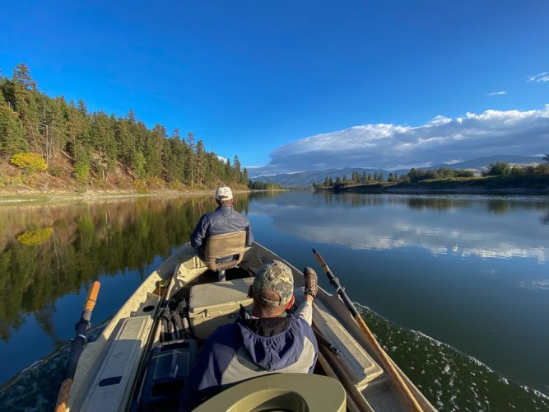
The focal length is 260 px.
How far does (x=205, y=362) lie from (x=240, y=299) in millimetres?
2334

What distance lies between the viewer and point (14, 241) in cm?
1367

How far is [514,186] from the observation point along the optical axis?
69.8 meters

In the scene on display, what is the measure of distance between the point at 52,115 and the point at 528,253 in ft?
242

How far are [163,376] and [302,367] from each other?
1589mm

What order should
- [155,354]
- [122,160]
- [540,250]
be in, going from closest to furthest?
[155,354]
[540,250]
[122,160]

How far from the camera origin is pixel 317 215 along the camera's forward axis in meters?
28.0

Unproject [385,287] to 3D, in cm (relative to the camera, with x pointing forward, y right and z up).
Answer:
(807, 351, -259)

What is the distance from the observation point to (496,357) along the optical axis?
4840 millimetres

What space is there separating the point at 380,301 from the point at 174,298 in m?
5.42

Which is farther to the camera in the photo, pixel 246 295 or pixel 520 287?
pixel 520 287

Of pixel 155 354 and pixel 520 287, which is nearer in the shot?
pixel 155 354

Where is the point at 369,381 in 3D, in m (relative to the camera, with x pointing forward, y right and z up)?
(2.80, 1.05, -1.92)

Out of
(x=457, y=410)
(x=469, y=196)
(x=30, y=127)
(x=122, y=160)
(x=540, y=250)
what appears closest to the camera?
(x=457, y=410)

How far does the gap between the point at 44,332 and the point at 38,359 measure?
125cm

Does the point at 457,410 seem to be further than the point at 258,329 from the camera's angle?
Yes

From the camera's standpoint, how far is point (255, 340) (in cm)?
175

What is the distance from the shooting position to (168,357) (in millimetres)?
2898

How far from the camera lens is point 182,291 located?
643 centimetres

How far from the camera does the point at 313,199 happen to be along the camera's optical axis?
210 ft

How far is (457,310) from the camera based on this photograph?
665 centimetres

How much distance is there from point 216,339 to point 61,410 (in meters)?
1.67

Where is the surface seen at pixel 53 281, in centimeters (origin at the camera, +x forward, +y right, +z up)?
(860, -742, -253)
